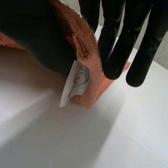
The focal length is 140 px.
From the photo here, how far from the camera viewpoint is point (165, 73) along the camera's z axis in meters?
0.532

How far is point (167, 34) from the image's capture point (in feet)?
1.848

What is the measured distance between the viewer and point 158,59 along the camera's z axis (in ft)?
2.015

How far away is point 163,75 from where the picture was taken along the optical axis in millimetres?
509
